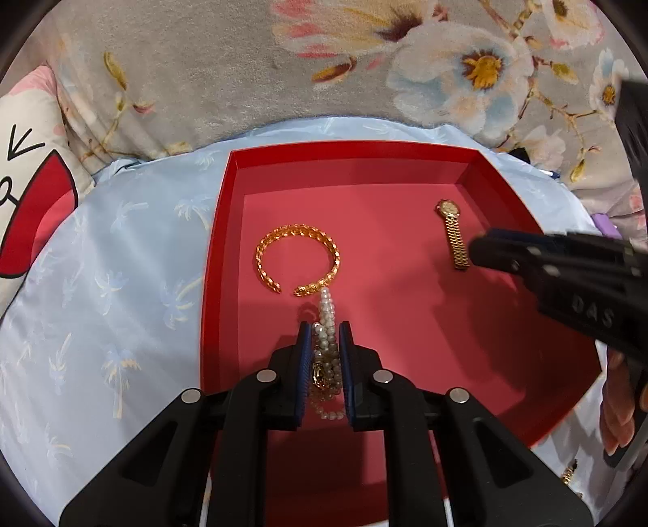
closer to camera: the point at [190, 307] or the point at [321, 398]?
Between the point at [190, 307] and the point at [321, 398], the one that comes first in depth is the point at [321, 398].

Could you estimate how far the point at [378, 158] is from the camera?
The camera depth at the point at [378, 158] is 20.7 cm.

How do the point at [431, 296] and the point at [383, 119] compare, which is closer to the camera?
Comparing how far the point at [431, 296] and the point at [383, 119] are from the camera, the nearer is the point at [431, 296].

